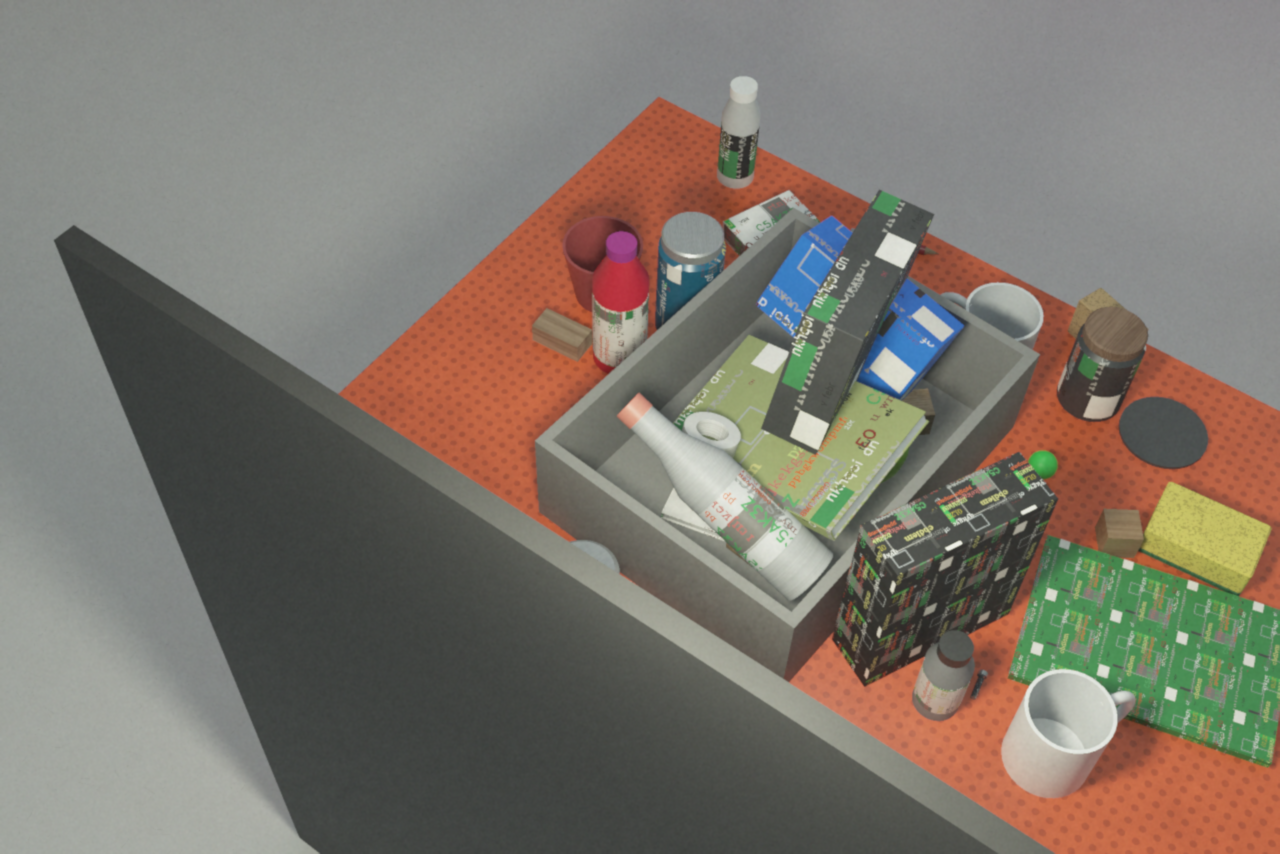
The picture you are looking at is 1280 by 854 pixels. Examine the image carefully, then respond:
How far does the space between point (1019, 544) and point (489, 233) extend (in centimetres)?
165.7

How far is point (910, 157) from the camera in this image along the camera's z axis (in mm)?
2960

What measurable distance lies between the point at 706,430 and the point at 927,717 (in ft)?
1.102

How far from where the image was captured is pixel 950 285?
67.58 inches

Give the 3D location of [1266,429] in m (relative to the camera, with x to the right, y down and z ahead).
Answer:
(0.652, 0.003, 1.607)

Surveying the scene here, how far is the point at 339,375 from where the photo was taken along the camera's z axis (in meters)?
2.616

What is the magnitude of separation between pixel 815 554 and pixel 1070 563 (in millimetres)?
276

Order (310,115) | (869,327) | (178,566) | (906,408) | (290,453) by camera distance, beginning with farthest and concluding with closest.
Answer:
(310,115), (178,566), (906,408), (869,327), (290,453)

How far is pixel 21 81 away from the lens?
9.946 feet

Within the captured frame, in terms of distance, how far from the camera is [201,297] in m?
2.712

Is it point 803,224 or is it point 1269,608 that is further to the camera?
point 803,224

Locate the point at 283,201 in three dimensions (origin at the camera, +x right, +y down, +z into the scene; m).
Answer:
(-0.659, -0.417, 2.854)

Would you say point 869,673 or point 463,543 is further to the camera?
point 869,673

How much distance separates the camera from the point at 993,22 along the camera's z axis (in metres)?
3.203

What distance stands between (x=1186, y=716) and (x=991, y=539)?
0.277 m

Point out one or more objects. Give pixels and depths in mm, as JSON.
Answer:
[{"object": "box", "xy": [845, 321], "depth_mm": 1335}, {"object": "mug", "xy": [1065, 724], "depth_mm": 1395}]

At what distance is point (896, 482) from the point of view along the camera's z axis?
61.16 inches

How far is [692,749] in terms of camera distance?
3.530 ft
